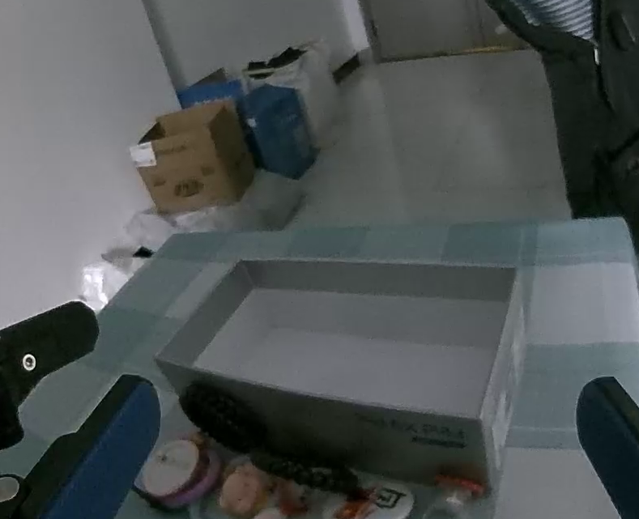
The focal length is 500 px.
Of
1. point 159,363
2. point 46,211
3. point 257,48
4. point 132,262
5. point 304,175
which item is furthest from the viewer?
point 257,48

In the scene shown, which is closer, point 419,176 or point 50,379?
point 50,379

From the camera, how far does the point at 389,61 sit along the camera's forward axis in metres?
2.563

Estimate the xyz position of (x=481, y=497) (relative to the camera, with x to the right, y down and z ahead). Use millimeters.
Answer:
(73, 113, 206)

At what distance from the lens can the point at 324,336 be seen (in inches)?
13.23

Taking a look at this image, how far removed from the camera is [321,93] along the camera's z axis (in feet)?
5.489

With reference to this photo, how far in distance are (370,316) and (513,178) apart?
42.34 inches

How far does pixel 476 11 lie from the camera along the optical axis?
86.10 inches

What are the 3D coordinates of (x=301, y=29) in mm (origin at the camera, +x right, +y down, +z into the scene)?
(-97, -1026, 2074)

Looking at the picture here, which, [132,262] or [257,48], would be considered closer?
[132,262]

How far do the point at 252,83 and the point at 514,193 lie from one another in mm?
889

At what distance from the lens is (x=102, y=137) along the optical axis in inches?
47.85

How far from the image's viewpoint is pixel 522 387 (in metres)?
0.251

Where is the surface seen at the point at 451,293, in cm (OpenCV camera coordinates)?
(7.3, 1.9, 27.0)

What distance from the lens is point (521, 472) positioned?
0.208 m

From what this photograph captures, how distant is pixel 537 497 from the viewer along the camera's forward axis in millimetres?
195

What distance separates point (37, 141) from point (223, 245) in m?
0.861

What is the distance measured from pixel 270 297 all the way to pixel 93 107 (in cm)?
109.7

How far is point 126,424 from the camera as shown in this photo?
0.089m

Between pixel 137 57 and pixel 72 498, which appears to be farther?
pixel 137 57

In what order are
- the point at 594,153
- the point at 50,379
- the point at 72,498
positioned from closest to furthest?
the point at 72,498 < the point at 50,379 < the point at 594,153

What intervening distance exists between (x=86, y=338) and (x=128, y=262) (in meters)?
1.118

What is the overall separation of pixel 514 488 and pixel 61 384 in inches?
13.66
